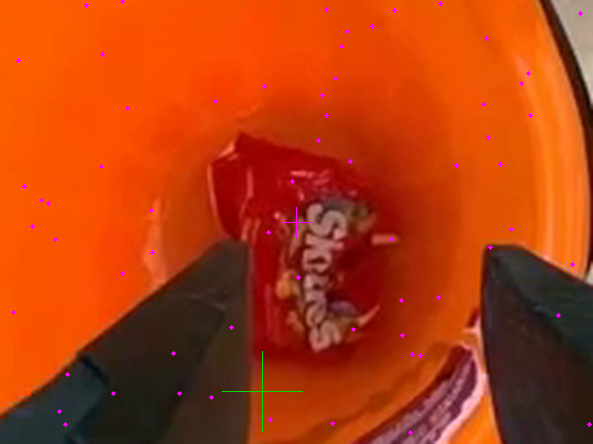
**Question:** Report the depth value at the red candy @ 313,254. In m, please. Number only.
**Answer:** 0.295

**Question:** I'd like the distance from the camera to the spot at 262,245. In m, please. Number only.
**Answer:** 0.292

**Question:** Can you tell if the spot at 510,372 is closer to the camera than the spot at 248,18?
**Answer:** yep

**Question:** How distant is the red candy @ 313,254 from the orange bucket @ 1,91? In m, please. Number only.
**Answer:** 0.111

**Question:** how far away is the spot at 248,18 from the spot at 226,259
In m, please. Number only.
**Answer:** 0.177

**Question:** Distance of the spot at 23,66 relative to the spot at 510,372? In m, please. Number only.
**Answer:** 0.180

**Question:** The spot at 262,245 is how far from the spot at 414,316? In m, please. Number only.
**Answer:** 0.052

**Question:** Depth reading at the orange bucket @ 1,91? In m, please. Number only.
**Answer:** 0.237

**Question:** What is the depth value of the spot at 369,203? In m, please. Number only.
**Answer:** 0.297

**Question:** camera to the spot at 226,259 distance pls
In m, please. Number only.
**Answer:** 0.099

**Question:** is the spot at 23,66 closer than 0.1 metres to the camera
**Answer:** nope

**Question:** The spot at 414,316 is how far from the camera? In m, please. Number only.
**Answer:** 0.277

